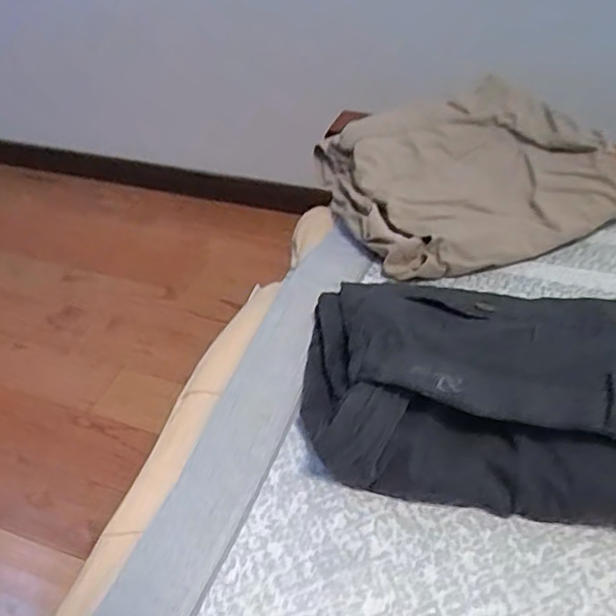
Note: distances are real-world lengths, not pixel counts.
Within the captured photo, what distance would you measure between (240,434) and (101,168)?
1541 millimetres

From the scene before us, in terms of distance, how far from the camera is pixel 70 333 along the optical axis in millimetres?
1426

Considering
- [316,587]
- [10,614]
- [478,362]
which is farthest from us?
[10,614]

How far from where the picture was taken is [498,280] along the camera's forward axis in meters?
0.598

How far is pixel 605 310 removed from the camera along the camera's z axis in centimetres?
49.7

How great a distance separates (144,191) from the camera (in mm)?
1806

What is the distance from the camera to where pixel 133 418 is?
1219 mm

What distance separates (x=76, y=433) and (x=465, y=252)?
887 mm

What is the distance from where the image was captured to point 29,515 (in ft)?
3.492

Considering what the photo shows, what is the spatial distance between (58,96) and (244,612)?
4.996 ft

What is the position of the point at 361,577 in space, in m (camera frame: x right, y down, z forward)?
(0.034, 0.170, 0.402)

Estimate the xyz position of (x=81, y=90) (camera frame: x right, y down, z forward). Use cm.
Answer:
(-53.2, -50.9, 152.9)

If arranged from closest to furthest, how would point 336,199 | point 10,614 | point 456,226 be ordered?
1. point 456,226
2. point 336,199
3. point 10,614

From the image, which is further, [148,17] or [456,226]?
[148,17]

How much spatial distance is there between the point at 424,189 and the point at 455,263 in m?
0.118

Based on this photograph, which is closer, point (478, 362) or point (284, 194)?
point (478, 362)

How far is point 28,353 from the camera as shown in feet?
4.580

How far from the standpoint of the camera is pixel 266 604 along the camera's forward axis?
0.393 m

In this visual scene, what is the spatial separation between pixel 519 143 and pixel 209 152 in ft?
3.511

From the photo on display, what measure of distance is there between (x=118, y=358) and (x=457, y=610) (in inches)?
43.28

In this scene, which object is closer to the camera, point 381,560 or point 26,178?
point 381,560

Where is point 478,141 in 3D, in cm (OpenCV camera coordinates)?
(18.0, -17.5, 68.9)

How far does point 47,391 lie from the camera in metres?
1.290
